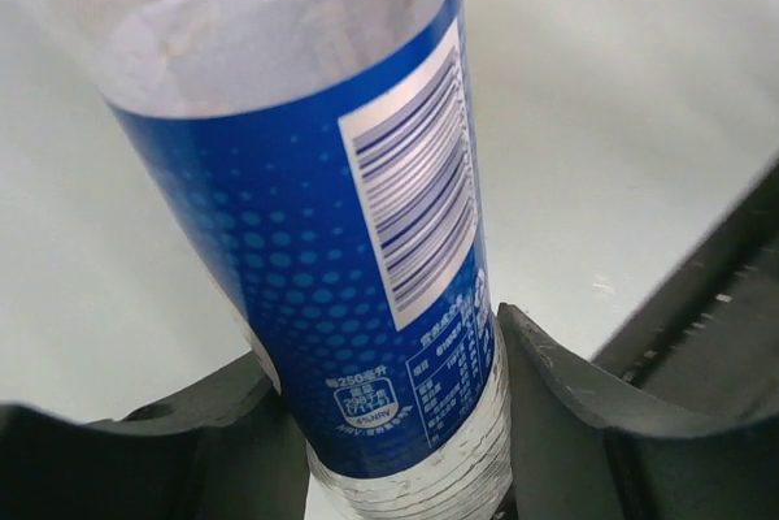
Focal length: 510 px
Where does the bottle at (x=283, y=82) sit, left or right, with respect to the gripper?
Left
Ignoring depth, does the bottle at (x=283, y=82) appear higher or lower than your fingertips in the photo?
Higher
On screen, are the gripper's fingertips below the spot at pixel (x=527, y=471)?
No
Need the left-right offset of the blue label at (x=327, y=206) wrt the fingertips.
0.01 m left
